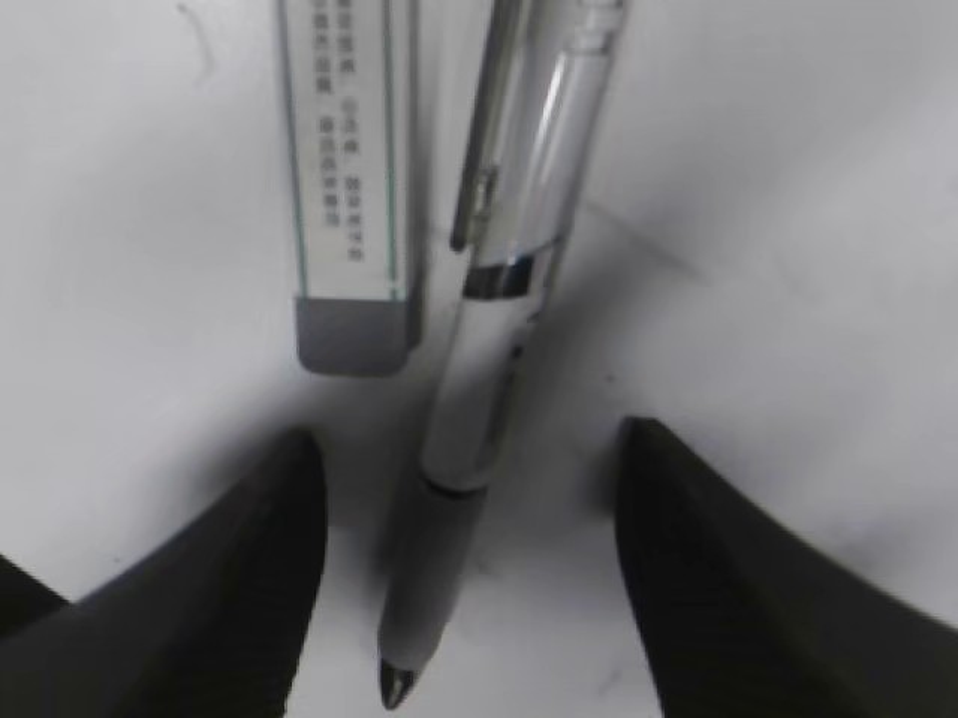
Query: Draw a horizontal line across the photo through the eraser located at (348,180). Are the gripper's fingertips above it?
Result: No.
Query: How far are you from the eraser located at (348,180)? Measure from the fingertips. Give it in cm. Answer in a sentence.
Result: Measured at the fingertips, my distance to the eraser located at (348,180) is 5.6 cm.
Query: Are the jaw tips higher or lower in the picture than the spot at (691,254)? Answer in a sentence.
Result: In the picture, the jaw tips appear lower than the spot at (691,254).
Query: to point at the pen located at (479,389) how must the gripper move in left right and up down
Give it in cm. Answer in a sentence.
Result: Relative to where the gripper currently aims, the pen located at (479,389) lies 0.1 cm to the right and 2.2 cm up.
